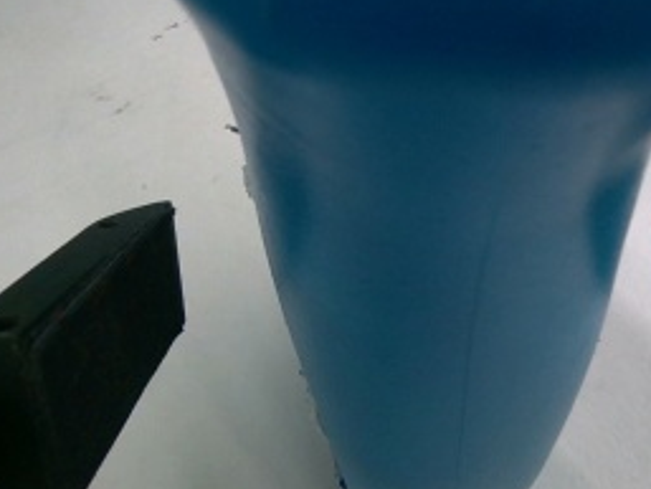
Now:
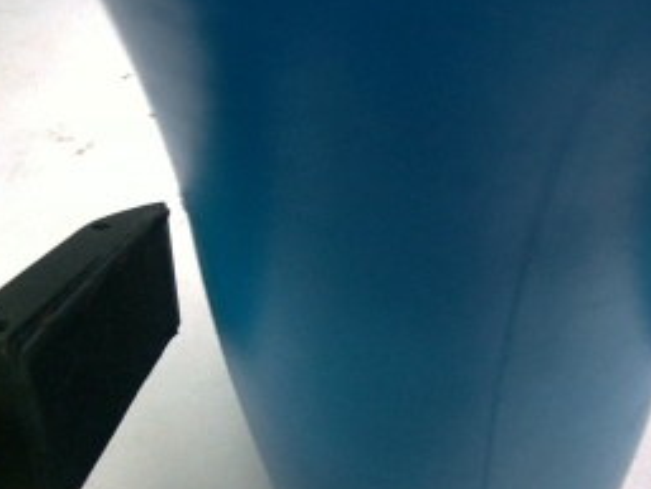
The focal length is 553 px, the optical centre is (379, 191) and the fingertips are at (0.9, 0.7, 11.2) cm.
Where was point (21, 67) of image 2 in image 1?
[57, 26]
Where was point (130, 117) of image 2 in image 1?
[164, 78]
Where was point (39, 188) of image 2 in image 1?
[85, 145]
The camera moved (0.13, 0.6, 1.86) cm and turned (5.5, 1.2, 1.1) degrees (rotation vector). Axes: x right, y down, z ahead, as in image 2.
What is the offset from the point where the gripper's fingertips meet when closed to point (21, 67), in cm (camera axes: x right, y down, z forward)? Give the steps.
Match in image 1: (57, 26)
Lens distortion: small
With the camera's turn undone = (57, 26) rotated by (-5.5, -1.2, -1.1) degrees = (46, 87)
Parallax in x = 46 − 21 = 25 px
Pixels from centre = 46 − 379 = -333 px
Depth = (focal length × move right − pixels from centre × move ahead) ÷ parallax = (553 × 0.13 − (-333) × 1.86) ÷ 25 = (71.89 − (-619.38)) ÷ 25 = 691.27 ÷ 25 = 27.7 cm
Right of the camera ≈ -18.2 cm
Down from the camera ≈ -6.3 cm
Offset = (right, down, depth) − fingertips = (-18.2, -6.3, 27.7) − (0.9, 0.7, 11.2) = (-19.1, -7.0, 16.5) cm
Would closing now pinch that exact spot? no
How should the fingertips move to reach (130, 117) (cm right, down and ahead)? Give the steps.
Match in image 1: (164, 78)
Lens distortion: small
With the camera's turn undone = (164, 78) rotated by (-5.5, -1.2, -1.1) degrees = (152, 136)
Parallax in x = 152 − 130 = 22 px
Pixels from centre = 152 − 379 = -227 px
Depth = (focal length × move right − pixels from centre × move ahead) ÷ parallax = (553 × 0.13 − (-227) × 1.86) ÷ 22 = (71.89 − (-422.22)) ÷ 22 = 494.11 ÷ 22 = 22.5 cm
Right of the camera = (x − centre x) × depth ÷ focal length = (130 − 379) × 22.5 ÷ 553 = -10.1 cm
Down from the camera = (y − centre y) × depth ÷ focal length = (117 − 191) × 22.5 ÷ 553 = -3.0 cm
Offset = (right, down, depth) − fingertips = (-10.1, -3.0, 22.5) − (0.9, 0.7, 11.2) = (-11.0, -3.7, 11.3) cm
Would closing now pinch that exact spot? no
